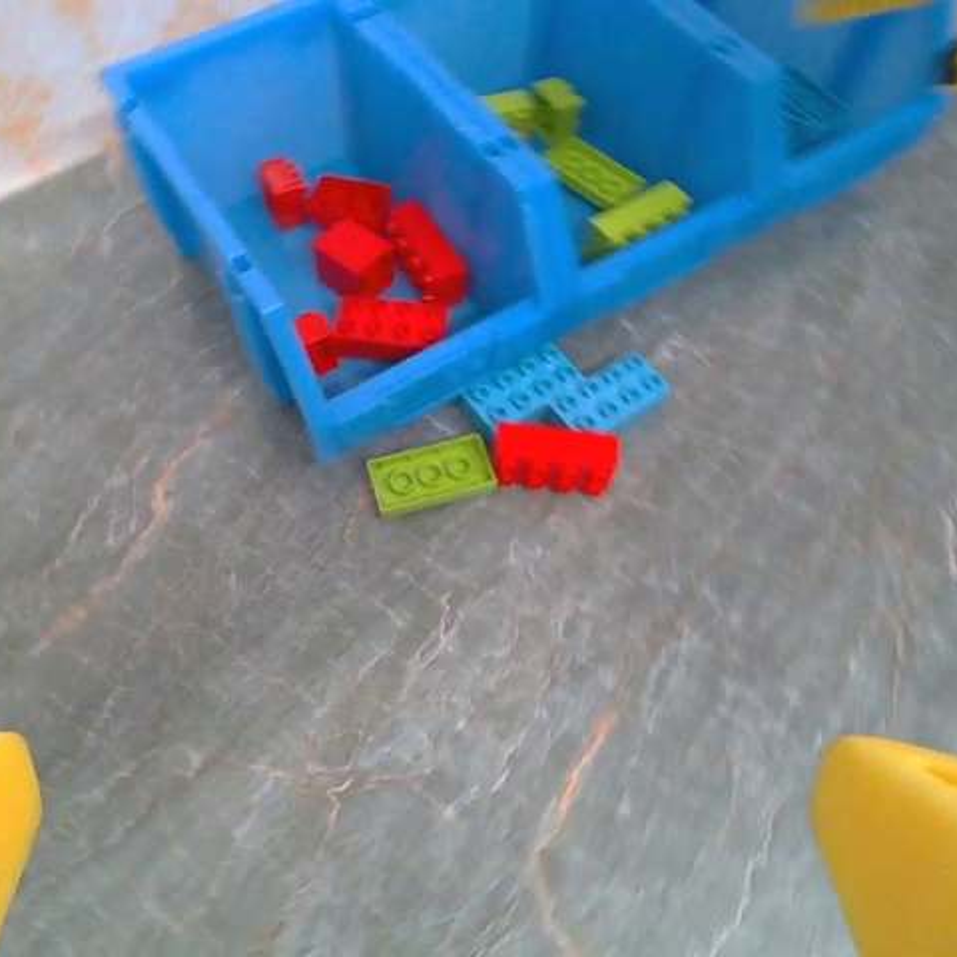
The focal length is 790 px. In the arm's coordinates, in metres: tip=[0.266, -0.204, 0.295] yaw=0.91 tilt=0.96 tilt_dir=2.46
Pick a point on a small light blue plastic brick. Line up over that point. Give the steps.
Small light blue plastic brick: pixel (517, 393)
Going straight down, the gripper lands at: (419, 875)
Offset right in the picture: about 0.056 m
Offset up in the picture: about 0.236 m
Picture right, in the arm's axes = (cos(yaw), sin(yaw)) = (cos(0.91), sin(0.91)) = (0.614, 0.790)
Picture up, in the arm's axes = (-sin(yaw), cos(yaw)) = (-0.790, 0.614)
Move = offset right * picture right + offset up * picture up = 0.056 * (0.614, 0.790) + 0.236 * (-0.790, 0.614) = (-0.152, 0.189) m
Goal = tip + move = (0.266, -0.204) + (-0.152, 0.189) = (0.114, -0.015) m
Length of the move = sqrt((-0.152)^2 + 0.189^2) = 0.243 m
Lined up before the move (within 0.02 m)? 0.243 >= 0.02, so no
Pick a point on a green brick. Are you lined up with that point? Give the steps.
Green brick: pixel (429, 477)
Going straight down, the gripper lands at: (419, 875)
Offset right in the picture: about 0.007 m
Offset up in the picture: about 0.193 m
Picture right, in the arm's axes = (cos(yaw), sin(yaw)) = (cos(0.91), sin(0.91)) = (0.614, 0.790)
Picture up, in the arm's axes = (-sin(yaw), cos(yaw)) = (-0.790, 0.614)
Move = offset right * picture right + offset up * picture up = 0.007 * (0.614, 0.790) + 0.193 * (-0.790, 0.614) = (-0.148, 0.124) m
Goal = tip + move = (0.266, -0.204) + (-0.148, 0.124) = (0.118, -0.080) m
Length of the move = sqrt((-0.148)^2 + 0.124^2) = 0.193 m
Lined up (within 0.02 m)? 0.193 >= 0.02, so no
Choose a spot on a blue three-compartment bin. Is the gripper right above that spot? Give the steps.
Blue three-compartment bin: pixel (752, 108)
Going straight down, the gripper lands at: (419, 875)
Offset right in the picture: about 0.185 m
Offset up in the picture: about 0.368 m
Picture right, in the arm's axes = (cos(yaw), sin(yaw)) = (cos(0.91), sin(0.91)) = (0.614, 0.790)
Picture up, in the arm's axes = (-sin(yaw), cos(yaw)) = (-0.790, 0.614)
Move = offset right * picture right + offset up * picture up = 0.185 * (0.614, 0.790) + 0.368 * (-0.790, 0.614) = (-0.177, 0.372) m
Goal = tip + move = (0.266, -0.204) + (-0.177, 0.372) = (0.089, 0.168) m
Length of the move = sqrt((-0.177)^2 + 0.372^2) = 0.412 m
Lined up (within 0.02 m)? 0.412 >= 0.02, so no
